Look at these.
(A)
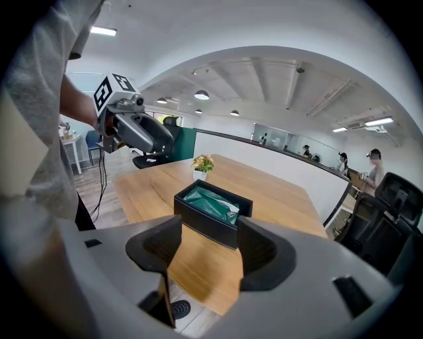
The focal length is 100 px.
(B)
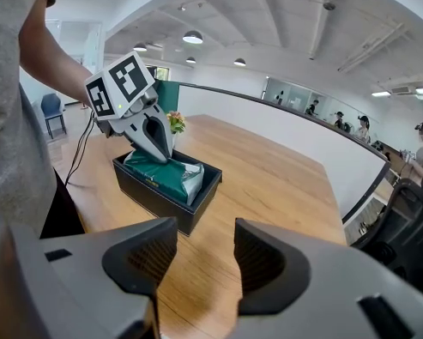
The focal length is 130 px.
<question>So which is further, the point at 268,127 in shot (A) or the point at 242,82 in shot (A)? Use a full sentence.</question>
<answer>Given the point at 268,127 in shot (A) and the point at 242,82 in shot (A), the farther one from the lens is the point at 268,127 in shot (A).</answer>
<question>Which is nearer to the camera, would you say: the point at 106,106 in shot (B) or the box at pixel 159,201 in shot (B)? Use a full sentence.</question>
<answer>Looking at the point at 106,106 in shot (B) and the box at pixel 159,201 in shot (B), the camera sits closer to the point at 106,106 in shot (B).</answer>
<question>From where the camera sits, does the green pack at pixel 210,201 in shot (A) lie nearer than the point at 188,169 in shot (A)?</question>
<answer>yep</answer>
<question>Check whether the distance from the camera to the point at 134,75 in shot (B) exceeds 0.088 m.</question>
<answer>yep</answer>
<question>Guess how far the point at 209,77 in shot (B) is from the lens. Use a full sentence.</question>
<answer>The point at 209,77 in shot (B) has a depth from the camera of 5.5 m.</answer>
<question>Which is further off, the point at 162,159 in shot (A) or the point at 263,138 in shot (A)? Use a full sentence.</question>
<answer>Of the two, the point at 162,159 in shot (A) and the point at 263,138 in shot (A), the farther is the point at 263,138 in shot (A).</answer>
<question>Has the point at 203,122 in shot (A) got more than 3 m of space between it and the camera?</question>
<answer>yep</answer>
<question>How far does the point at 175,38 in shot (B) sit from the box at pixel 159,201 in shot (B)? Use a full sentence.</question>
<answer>The 3D distance between the box at pixel 159,201 in shot (B) and the point at 175,38 in shot (B) comes to 6.8 m.</answer>
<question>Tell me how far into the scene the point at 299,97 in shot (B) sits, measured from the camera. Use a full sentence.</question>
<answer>Relative to the camera, the point at 299,97 in shot (B) sits at a depth of 4.5 m.</answer>
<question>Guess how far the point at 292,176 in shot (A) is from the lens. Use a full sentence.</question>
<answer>The depth of the point at 292,176 in shot (A) is 0.8 m.</answer>
